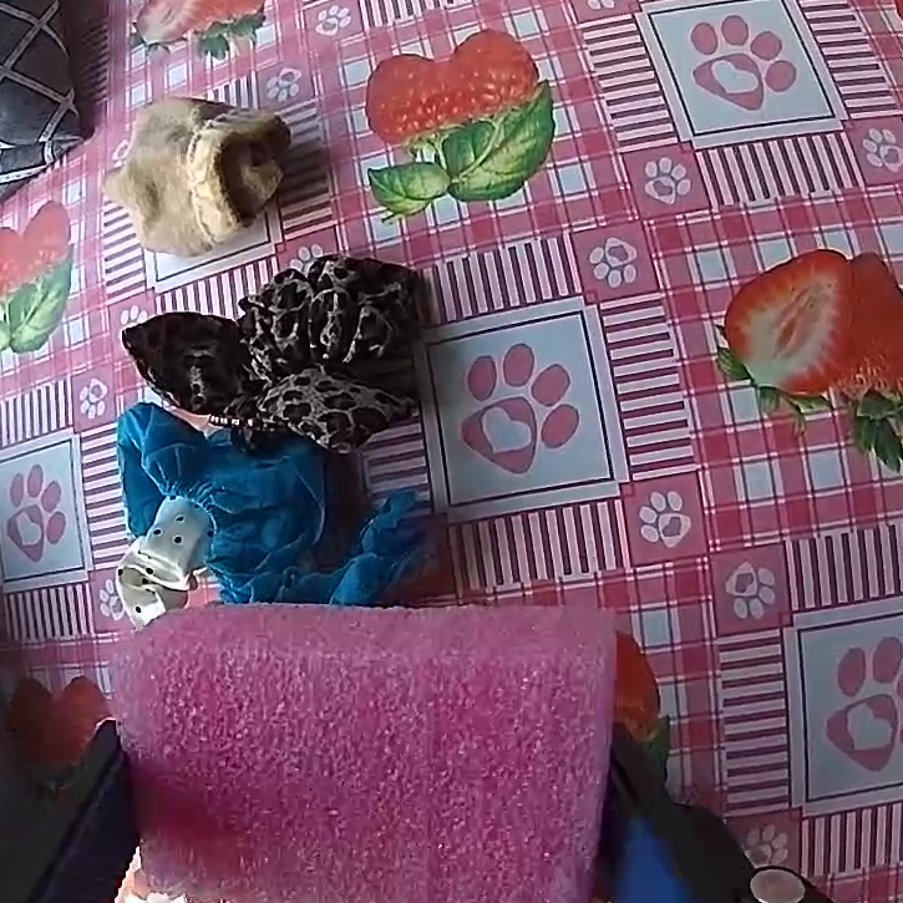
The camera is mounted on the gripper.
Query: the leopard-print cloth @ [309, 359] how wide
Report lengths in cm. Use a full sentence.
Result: The leopard-print cloth @ [309, 359] is approximately 9.7 centimeters in width.
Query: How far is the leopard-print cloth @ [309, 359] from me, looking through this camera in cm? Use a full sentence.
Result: By my estimate, the leopard-print cloth @ [309, 359] is 27.4 centimeters from the camera.
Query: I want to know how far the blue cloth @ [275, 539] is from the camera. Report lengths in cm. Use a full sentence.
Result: Seen from the camera, the blue cloth @ [275, 539] lies at a depth of 26.9 centimeters.
